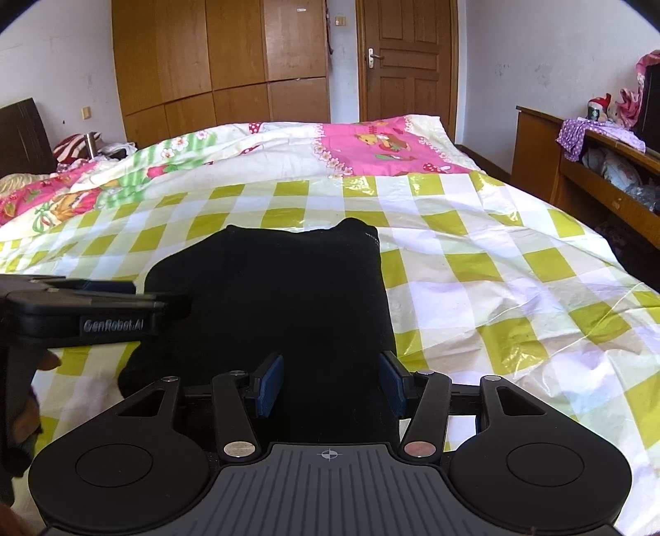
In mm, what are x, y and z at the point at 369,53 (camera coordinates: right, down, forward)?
(330, -1987, 2065)

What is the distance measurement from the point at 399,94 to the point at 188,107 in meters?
1.772

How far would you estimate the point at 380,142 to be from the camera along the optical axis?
75.2cm

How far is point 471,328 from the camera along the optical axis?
252mm

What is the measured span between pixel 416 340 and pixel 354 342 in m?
0.088

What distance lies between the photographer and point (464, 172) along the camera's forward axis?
0.491 m

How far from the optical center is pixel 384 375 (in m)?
0.123

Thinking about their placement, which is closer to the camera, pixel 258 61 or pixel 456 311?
pixel 456 311

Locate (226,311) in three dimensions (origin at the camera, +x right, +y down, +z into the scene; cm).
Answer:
(-7.0, 1.7, 20.0)

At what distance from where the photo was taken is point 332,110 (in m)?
2.391

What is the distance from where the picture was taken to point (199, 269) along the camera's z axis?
230 mm

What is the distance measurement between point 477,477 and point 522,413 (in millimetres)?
33

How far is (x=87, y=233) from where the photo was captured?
0.465m

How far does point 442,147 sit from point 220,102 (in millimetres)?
1783

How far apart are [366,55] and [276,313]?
9.065 feet

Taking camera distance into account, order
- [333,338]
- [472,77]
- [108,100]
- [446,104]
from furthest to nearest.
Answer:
[446,104]
[472,77]
[108,100]
[333,338]

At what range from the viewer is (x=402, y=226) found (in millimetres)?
390

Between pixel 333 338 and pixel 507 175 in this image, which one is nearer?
pixel 333 338

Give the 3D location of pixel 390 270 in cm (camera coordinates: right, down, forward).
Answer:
(6.3, -1.6, 31.8)

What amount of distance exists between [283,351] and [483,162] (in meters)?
2.665

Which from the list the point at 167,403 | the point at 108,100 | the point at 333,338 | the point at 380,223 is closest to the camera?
the point at 167,403

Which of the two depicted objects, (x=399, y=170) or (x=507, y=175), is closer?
(x=399, y=170)

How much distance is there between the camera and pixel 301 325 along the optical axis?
0.191m
